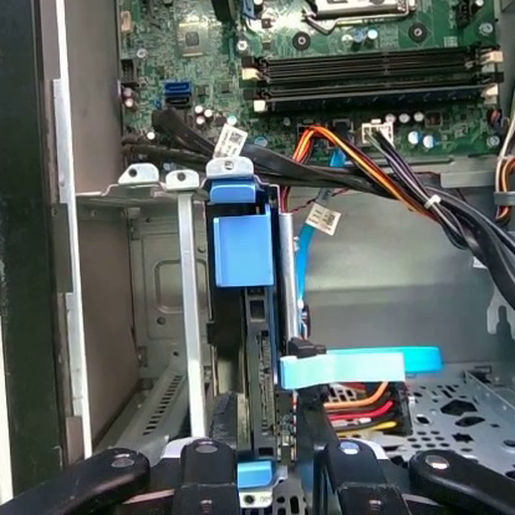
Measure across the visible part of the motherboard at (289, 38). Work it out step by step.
Real span ≈ 24.5 cm
Opposite edges: (121, 38), (496, 38)
Span in pixels = 496 - 121 = 375 px
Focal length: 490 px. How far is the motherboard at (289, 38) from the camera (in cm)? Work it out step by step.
Depth = focal length * real span / span in pixels = 490 * 24.5 / 375 = 32.0 cm
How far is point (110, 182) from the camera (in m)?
0.28
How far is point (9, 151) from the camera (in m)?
0.17
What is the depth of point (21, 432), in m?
0.17
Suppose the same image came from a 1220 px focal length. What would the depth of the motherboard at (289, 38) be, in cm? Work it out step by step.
Depth = focal length * real span / span in pixels = 1220 * 24.5 / 375 = 79.7 cm
